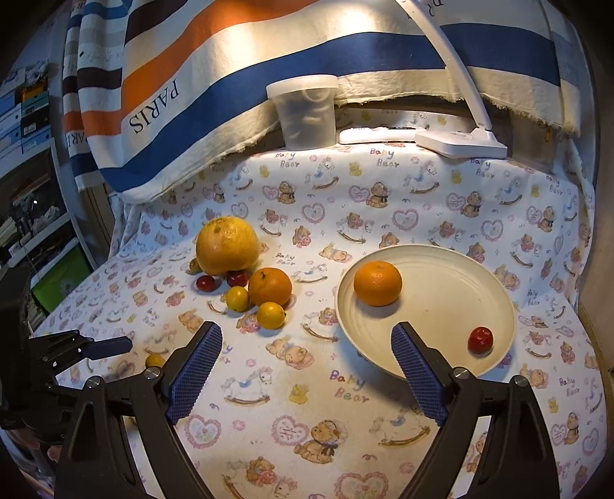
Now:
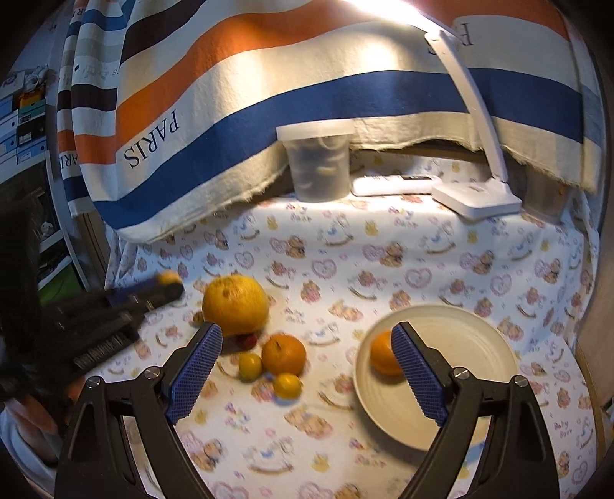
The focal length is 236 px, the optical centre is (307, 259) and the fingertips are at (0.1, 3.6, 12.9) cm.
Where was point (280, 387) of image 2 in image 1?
[263, 315]
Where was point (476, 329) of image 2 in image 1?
[468, 271]
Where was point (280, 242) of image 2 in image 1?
[272, 189]
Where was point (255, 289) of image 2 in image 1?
[245, 228]
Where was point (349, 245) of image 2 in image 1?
[335, 187]
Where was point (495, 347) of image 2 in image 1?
[490, 291]
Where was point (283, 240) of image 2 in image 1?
[274, 186]
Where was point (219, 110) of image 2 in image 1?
[214, 74]
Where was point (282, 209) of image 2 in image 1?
[272, 157]
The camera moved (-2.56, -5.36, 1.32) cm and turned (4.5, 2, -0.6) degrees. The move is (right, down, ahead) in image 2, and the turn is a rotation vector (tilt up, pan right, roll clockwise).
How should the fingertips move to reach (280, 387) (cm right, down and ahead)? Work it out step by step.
Match in image 1: (263, 315)
Lens distortion: too large to triangulate
Estimated depth ≈ 20.6 cm
Right of the camera ≈ -2.6 cm
Down from the camera ≈ 12.5 cm
Offset = (right, down, depth) - fingertips = (-2.6, 12.5, 20.6) - (0.1, 3.6, 12.9) = (-2.7, 8.9, 7.7) cm
Between the fingers? no
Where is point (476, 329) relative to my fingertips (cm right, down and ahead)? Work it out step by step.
Match in image 1: (468, 271)
Lens distortion: too large to triangulate
Estimated depth ≈ 23.2 cm
Right of the camera ≈ 21.5 cm
Down from the camera ≈ 8.9 cm
Offset = (right, down, depth) - fingertips = (21.5, 8.9, 23.2) - (0.1, 3.6, 12.9) = (21.4, 5.3, 10.3) cm
Between the fingers? no
